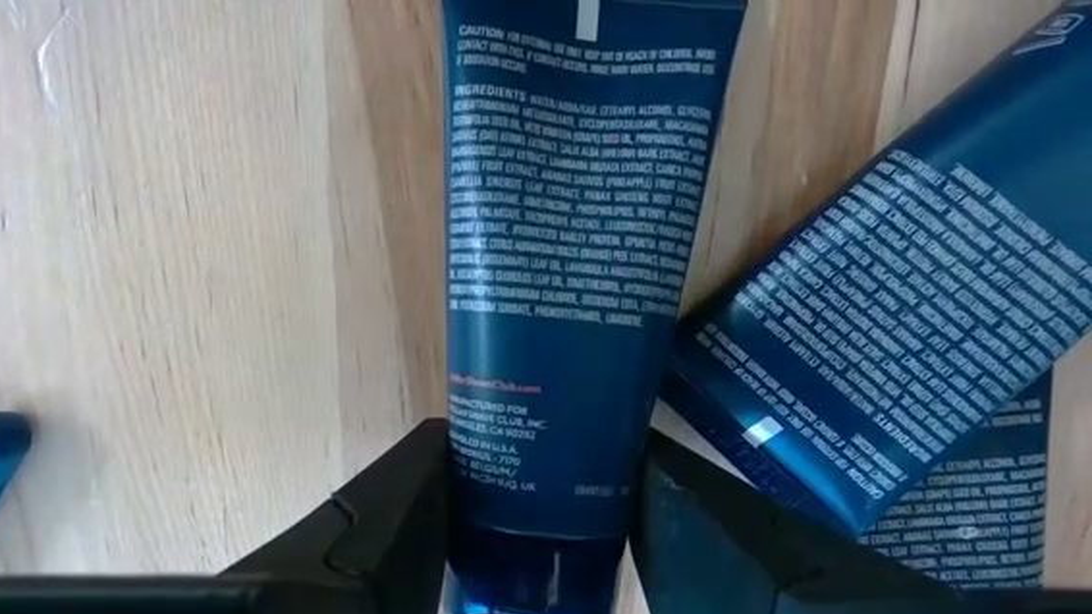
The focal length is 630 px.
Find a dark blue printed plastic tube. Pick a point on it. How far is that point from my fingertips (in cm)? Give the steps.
Where the fingertips would meet: at (536, 463), depth: about 11.0 cm
Dark blue printed plastic tube: at (849, 360), depth: about 9.6 cm
Ahead = object depth - fingertip depth = 9.6 - 11.0 = -1.4 cm
Right of the fingertips: about 4.7 cm
Down from the fingertips: about -1.8 cm
Distance = sqrt(ahead^2 + right^2 + down^2) = sqrt((-1.4)^2 + 4.7^2 + (-1.8)^2) = 5.2 cm
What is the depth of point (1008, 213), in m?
0.087
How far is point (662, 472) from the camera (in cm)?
8.5
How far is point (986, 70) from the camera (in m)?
0.090
